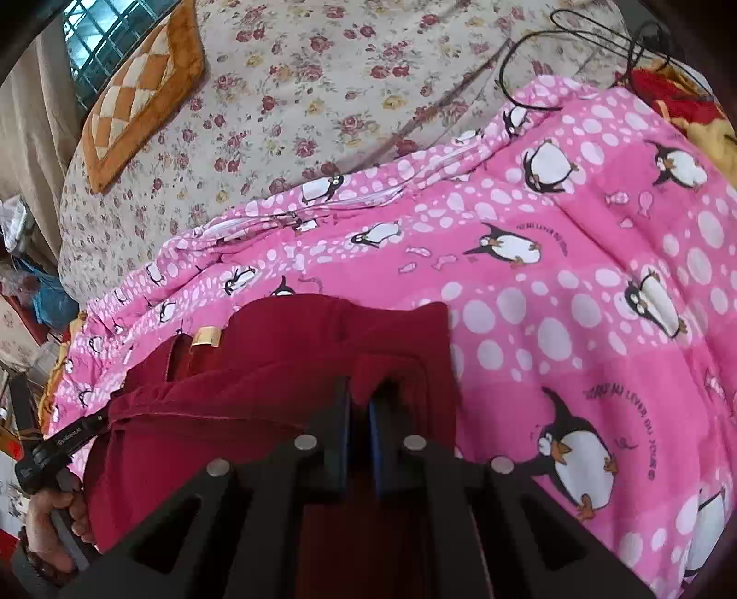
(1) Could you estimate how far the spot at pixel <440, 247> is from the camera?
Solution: 19.3 cm
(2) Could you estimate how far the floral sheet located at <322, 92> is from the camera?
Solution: 26.9 cm
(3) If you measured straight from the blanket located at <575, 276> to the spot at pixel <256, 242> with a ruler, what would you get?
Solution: 33.2 cm
